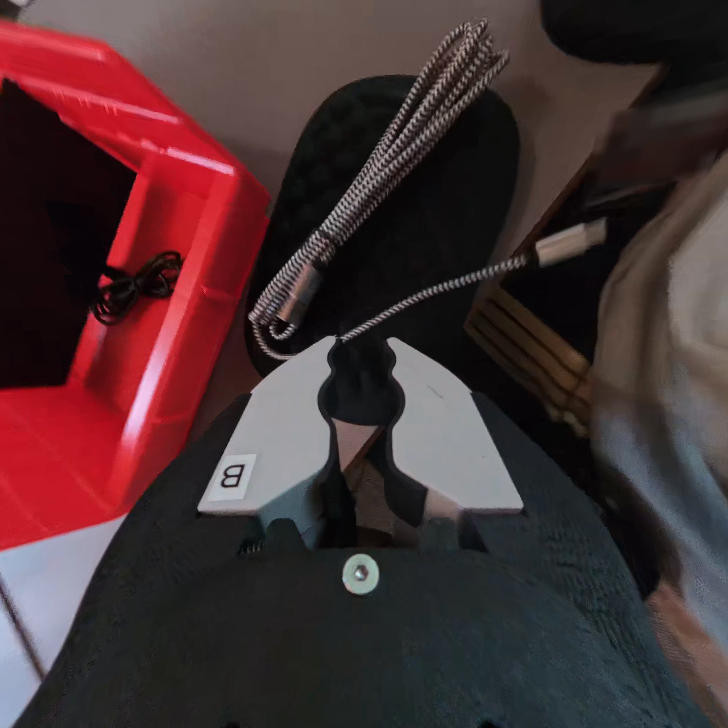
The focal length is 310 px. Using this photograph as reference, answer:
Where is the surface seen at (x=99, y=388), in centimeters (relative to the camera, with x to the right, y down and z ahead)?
(-22.2, 2.1, 25.6)

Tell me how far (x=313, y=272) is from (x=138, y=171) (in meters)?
0.19

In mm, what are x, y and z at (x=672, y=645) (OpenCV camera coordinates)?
(215, 196, 213)

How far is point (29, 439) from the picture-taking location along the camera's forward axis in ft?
0.64

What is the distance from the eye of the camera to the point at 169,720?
0.118 ft

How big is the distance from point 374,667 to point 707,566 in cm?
19.5

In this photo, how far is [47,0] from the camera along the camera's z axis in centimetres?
30.5

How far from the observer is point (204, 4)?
23.1 cm

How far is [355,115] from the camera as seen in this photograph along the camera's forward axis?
16.3cm

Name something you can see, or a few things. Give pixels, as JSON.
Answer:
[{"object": "black-and-white braided usb-c cable", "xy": [433, 291]}, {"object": "small black cable", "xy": [134, 283]}]

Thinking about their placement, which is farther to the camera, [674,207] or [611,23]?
[674,207]

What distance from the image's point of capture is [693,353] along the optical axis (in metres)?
0.13

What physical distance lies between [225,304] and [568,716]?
0.638 feet

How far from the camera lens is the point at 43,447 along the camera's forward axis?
193mm

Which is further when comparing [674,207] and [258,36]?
[258,36]

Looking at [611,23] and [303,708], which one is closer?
[303,708]

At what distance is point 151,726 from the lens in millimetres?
36

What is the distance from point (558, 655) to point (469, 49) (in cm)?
19.5
